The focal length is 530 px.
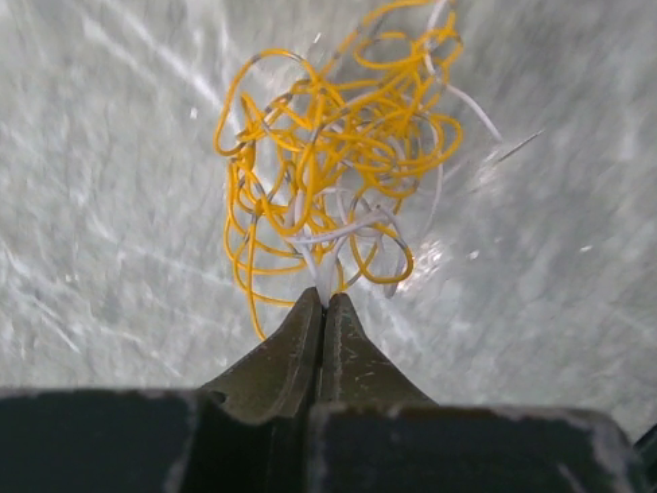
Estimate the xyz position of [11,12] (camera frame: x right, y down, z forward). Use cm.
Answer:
(-12.1, -8.9, 20.4)

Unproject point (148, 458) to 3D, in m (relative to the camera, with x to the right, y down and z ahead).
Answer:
(-0.011, 0.013, 0.032)

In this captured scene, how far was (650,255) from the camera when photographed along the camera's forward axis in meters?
0.205

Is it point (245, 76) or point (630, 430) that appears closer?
point (245, 76)

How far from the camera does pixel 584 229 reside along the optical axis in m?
0.205

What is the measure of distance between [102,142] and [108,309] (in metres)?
0.079

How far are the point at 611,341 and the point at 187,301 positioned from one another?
188 mm

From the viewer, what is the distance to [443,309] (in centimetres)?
22.7

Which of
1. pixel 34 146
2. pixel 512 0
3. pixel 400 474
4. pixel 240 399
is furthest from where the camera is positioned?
pixel 34 146

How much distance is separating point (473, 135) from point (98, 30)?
0.485 feet

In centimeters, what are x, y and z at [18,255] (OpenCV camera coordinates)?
(-14.2, 0.4, 24.5)

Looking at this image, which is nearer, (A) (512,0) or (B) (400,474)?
(B) (400,474)

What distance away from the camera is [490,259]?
0.215 metres

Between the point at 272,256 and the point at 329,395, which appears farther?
the point at 272,256

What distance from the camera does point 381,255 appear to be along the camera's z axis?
22.2cm

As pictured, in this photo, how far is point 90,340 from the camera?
25.8 cm

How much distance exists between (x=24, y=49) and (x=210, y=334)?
14.0 centimetres

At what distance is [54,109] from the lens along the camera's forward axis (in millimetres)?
216

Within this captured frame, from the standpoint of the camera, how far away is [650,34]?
0.577 feet

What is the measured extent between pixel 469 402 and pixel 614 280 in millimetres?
84

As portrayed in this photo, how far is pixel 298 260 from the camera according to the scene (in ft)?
0.743

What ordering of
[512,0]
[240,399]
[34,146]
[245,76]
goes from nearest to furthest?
1. [240,399]
2. [512,0]
3. [245,76]
4. [34,146]

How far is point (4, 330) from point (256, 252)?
138mm
